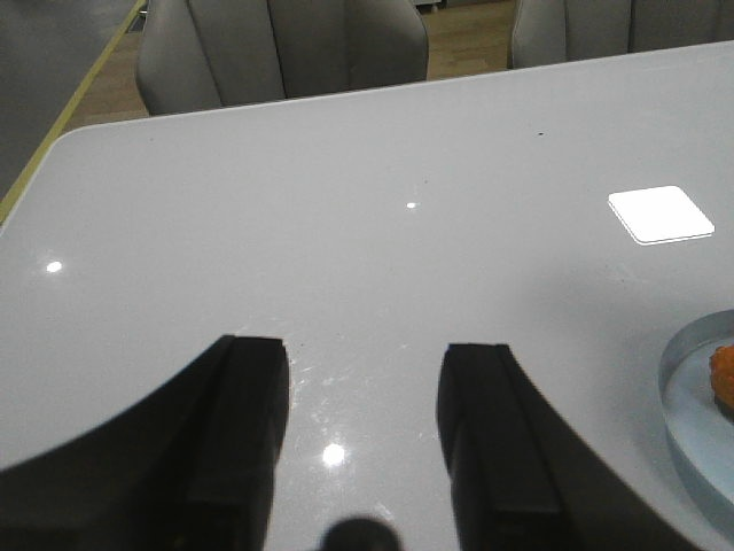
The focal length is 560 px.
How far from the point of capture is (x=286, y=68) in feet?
3.535

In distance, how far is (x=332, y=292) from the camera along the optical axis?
51.1 cm

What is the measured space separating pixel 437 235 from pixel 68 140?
0.553 meters

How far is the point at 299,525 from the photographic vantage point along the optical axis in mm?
355

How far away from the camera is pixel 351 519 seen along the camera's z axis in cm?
35.4

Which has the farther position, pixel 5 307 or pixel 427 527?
pixel 5 307

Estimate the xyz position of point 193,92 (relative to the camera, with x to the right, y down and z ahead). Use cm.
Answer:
(-30.4, -27.4, 98.5)

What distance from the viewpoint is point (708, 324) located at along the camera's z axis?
423mm

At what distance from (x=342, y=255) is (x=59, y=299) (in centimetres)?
27.2

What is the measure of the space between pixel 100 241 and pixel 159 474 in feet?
1.942

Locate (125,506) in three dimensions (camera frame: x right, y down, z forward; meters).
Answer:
(-0.027, 0.028, 0.063)

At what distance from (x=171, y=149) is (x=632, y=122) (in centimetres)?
58.1

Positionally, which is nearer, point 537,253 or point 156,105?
point 537,253

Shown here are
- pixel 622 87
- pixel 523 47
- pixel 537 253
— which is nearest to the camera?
pixel 537 253

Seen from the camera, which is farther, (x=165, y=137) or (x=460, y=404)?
(x=165, y=137)

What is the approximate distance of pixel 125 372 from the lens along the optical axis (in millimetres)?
462

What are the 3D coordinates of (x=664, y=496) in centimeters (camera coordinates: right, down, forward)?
(18.2, 15.1, 34.7)

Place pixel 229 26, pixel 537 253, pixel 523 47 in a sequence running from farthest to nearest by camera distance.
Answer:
pixel 229 26, pixel 523 47, pixel 537 253

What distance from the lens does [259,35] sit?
40.61 inches

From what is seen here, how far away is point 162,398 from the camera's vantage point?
8.8cm

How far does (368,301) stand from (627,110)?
0.445 metres

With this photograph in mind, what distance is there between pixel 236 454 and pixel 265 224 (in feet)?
1.727

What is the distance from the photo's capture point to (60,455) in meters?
0.071
